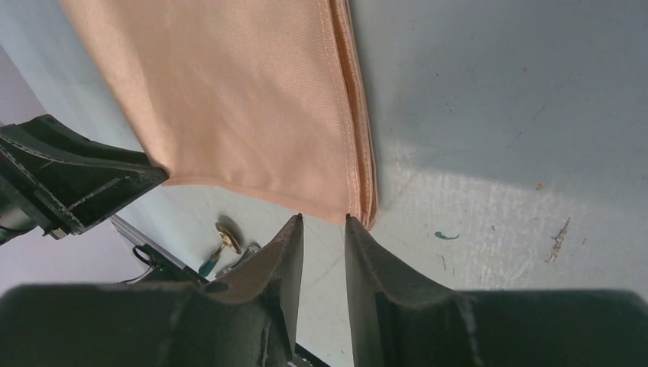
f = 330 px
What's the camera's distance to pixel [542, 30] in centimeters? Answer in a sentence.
Looking through the camera, pixel [542, 30] is about 9.4 cm away.
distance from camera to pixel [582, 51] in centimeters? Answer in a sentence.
The photo places pixel [582, 51] at a depth of 9.1 cm.
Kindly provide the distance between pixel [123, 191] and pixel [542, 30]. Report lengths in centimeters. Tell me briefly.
Straight-line distance, pixel [123, 191] to pixel [542, 30]: 32.6 cm.
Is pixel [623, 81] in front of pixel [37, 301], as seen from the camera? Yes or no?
no
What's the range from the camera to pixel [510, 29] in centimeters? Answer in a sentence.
Pixel [510, 29] lies at roughly 9.9 cm from the camera.
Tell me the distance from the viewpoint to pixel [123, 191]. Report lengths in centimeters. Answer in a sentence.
The camera sees pixel [123, 191] at a depth of 29.9 cm.
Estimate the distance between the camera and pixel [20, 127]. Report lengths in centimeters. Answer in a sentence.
Pixel [20, 127] sits 26.6 cm from the camera.
